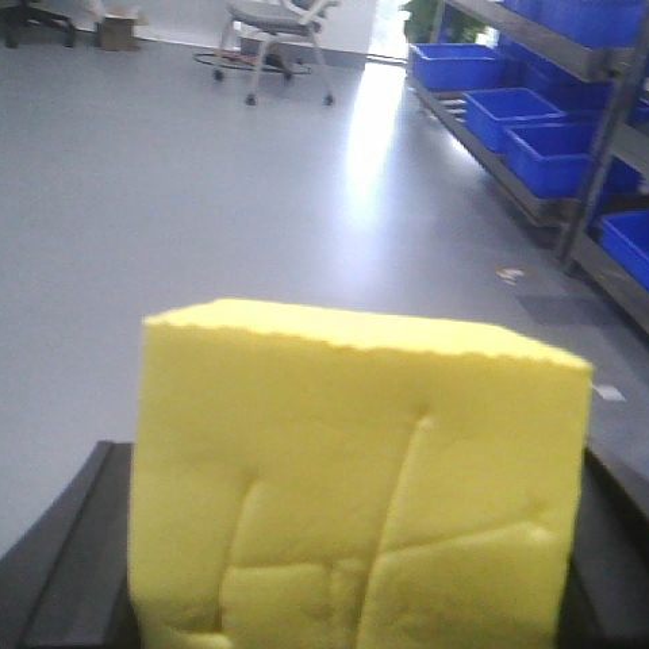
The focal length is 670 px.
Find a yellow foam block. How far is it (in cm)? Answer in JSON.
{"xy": [358, 459], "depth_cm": 7.8}
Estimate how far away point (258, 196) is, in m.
2.690
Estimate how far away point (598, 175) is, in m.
2.364
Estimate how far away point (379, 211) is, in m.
2.759
